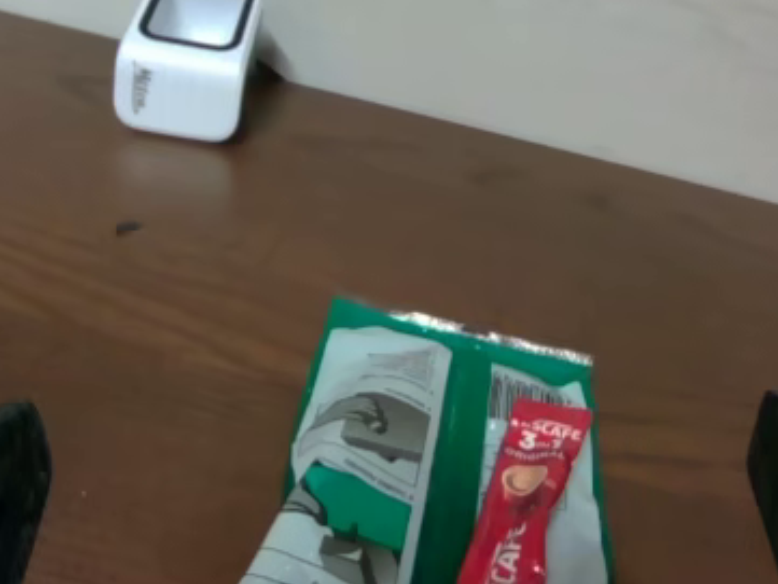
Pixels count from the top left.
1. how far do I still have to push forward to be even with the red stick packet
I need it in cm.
Around 9 cm
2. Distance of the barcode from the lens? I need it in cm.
Around 32 cm
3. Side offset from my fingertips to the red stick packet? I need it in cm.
Right: 4 cm
